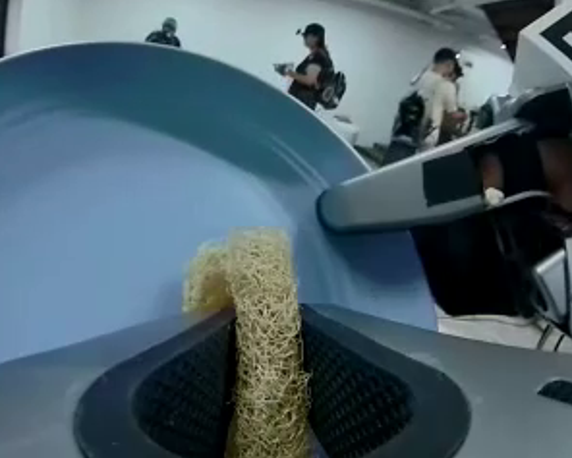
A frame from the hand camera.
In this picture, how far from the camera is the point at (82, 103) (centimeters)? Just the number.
10.7
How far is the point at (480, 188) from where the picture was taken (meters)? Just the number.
0.115
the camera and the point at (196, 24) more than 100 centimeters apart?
Yes
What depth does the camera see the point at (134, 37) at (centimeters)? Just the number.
339.4
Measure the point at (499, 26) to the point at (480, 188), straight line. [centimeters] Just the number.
500.2
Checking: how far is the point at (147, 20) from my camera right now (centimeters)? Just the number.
331.0
